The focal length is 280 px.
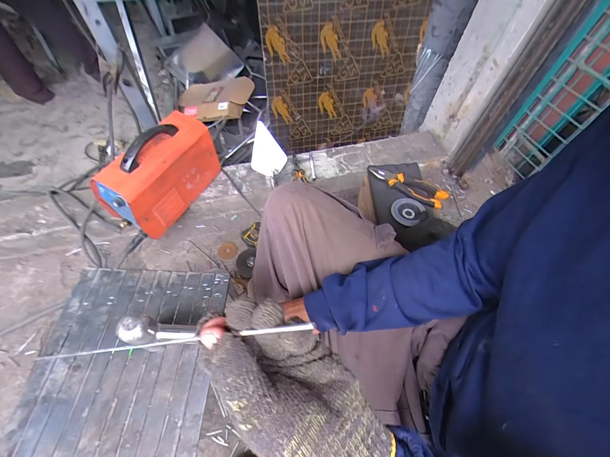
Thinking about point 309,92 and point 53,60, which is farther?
point 53,60

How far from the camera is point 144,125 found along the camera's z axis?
1.02 metres

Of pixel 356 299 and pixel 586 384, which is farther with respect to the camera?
pixel 356 299

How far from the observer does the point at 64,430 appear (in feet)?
1.20

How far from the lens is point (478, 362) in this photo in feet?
1.05

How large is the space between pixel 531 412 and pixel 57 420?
1.788 feet

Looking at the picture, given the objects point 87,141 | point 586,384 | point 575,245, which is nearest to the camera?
point 586,384

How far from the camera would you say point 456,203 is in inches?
41.54

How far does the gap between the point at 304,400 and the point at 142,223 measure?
0.72 m

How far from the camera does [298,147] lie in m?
1.11

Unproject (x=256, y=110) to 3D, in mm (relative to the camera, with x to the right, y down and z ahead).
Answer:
(-250, -605, 1429)

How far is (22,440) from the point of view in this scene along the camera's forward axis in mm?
361

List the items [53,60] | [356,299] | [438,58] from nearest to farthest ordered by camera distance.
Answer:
[356,299] → [438,58] → [53,60]

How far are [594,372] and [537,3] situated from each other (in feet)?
2.90

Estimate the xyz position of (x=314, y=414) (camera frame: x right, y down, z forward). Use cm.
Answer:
(0.6, 11.9, 17.9)

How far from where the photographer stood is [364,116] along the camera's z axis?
108.9 centimetres

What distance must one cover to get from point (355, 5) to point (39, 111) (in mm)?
1870

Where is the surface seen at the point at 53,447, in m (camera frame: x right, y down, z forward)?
(-0.324, 0.282, 0.360)

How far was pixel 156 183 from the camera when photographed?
2.390 ft

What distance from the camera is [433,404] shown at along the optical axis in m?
0.34

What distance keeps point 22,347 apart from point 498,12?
157.1cm

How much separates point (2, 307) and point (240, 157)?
3.102 feet

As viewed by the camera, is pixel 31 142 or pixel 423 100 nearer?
pixel 423 100
